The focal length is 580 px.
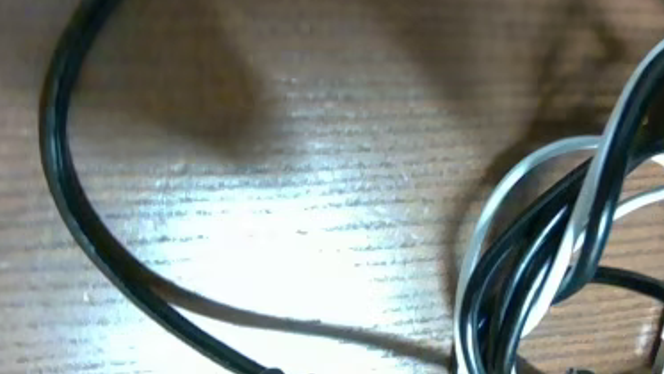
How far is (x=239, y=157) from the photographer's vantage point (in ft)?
0.418

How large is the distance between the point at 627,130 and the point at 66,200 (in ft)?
0.380

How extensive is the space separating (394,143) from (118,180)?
0.058 meters

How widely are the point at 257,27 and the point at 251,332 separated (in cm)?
7.1

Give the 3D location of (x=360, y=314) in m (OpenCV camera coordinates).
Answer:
(0.008, 0.032, 0.146)

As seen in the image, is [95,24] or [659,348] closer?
[95,24]

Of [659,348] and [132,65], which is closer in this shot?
[132,65]

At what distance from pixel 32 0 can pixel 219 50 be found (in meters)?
0.032

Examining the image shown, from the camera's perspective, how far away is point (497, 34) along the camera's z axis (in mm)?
125

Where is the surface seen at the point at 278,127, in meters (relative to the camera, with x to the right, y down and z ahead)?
(-0.011, -0.013, 0.126)

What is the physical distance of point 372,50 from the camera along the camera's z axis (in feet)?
0.403

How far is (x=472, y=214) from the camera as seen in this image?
0.458 ft

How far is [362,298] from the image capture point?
14.4 cm

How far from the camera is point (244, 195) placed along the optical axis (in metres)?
0.131

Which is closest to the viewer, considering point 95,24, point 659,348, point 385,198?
point 95,24

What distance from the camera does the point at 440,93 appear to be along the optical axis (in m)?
0.128

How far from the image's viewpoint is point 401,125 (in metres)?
0.129

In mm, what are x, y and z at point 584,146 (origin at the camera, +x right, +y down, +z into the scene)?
(62, -10, 135)

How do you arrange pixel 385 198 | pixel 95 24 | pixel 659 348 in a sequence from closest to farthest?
pixel 95 24, pixel 385 198, pixel 659 348

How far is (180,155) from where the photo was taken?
126mm

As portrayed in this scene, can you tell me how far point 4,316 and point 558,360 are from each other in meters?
0.139

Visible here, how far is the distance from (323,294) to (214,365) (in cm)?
3.1

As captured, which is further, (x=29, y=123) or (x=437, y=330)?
(x=437, y=330)
